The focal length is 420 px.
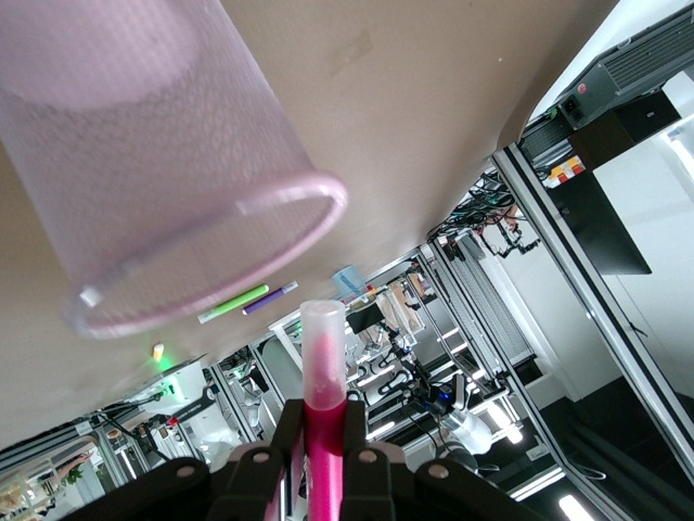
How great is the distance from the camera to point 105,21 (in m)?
0.107

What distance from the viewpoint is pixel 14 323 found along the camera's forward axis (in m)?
0.338

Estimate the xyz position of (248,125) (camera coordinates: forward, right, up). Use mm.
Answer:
(110, -27, 37)

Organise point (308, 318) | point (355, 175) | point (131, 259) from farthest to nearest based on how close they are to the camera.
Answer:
point (355, 175) → point (308, 318) → point (131, 259)

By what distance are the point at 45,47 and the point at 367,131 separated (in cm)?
28.5

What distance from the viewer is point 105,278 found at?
0.098 metres

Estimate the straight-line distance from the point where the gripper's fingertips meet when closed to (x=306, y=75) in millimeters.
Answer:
186

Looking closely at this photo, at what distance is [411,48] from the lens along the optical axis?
0.272 meters

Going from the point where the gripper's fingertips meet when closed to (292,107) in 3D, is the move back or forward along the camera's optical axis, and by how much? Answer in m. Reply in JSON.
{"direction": "forward", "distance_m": 0.098}

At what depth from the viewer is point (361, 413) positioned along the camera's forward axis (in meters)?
0.148

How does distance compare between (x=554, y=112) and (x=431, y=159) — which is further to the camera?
(x=554, y=112)

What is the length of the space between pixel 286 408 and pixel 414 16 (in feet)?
0.736

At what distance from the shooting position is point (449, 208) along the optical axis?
1.311 meters

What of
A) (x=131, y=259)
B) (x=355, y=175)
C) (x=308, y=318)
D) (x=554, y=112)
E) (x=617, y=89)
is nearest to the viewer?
(x=131, y=259)

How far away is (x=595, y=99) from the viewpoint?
0.614 metres

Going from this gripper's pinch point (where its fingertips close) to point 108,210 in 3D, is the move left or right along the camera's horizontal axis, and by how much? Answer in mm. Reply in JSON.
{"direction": "left", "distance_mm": 47}

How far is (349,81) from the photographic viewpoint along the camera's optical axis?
0.892 ft

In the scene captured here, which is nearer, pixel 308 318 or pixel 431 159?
pixel 308 318

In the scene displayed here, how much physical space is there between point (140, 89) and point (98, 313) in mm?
65

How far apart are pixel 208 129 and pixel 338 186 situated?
0.041 m

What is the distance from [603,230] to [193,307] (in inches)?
48.69

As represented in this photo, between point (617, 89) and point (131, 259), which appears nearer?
point (131, 259)

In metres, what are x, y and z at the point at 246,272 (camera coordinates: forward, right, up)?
(0.174, -0.043, -0.003)

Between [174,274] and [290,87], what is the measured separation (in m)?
0.138

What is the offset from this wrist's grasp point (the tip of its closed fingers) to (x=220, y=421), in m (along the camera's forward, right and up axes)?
(1.072, -0.373, -0.400)

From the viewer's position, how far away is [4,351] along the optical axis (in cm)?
38.2

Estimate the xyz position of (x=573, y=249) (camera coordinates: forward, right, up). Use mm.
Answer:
(727, 387, 28)
